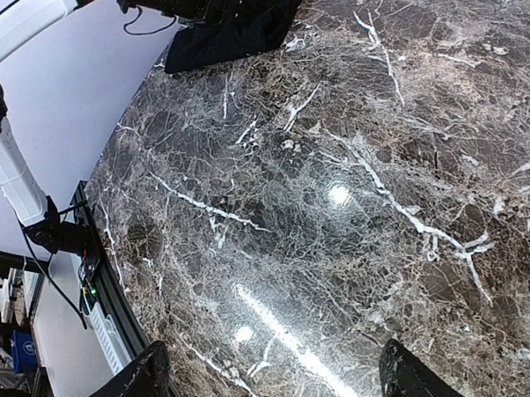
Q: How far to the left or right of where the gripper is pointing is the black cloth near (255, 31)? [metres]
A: Left 0.029 metres
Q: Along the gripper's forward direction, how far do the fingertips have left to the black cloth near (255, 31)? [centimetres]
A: Approximately 40.3 centimetres
